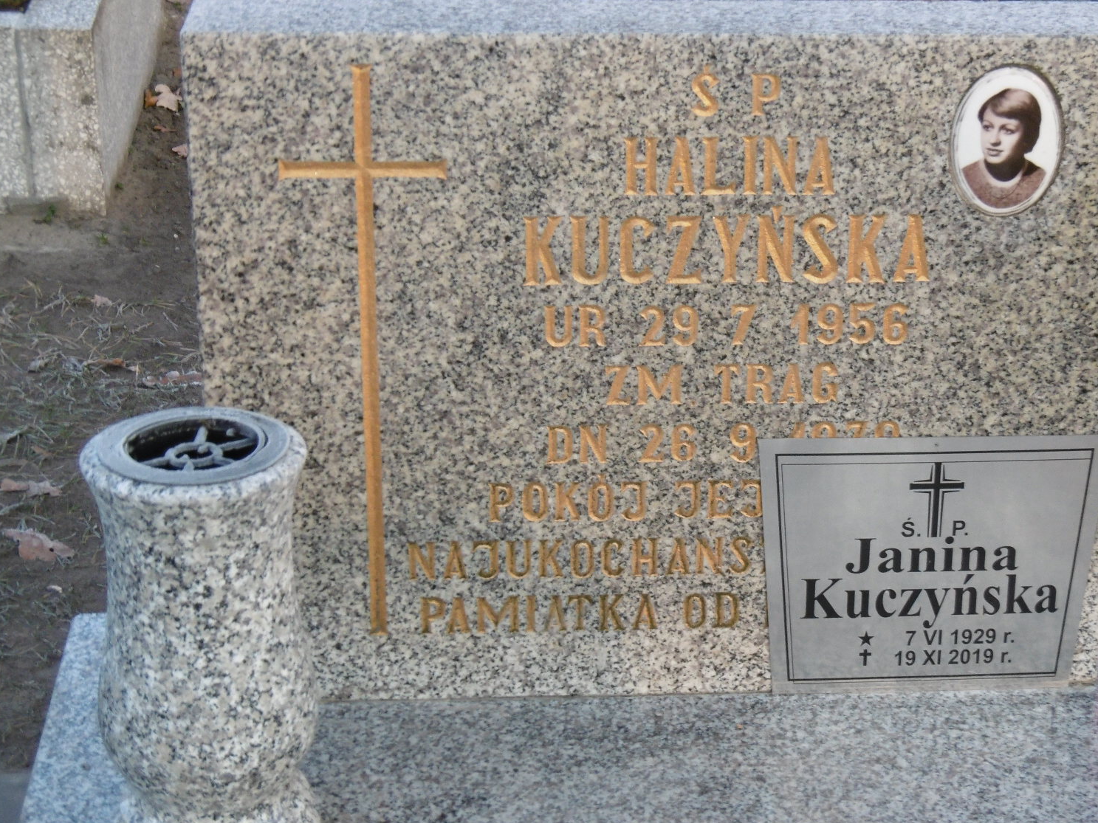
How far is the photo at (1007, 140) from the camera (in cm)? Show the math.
Edges: (1004, 65), (1004, 215)
True span: about 11.8 cm
Apparent span = 215 - 65 = 150 px
Focal length: about 2970 px
Distance from the camera = focal length * true span / apparent span = 2970 * 11.8 / 150 = 233.6 cm
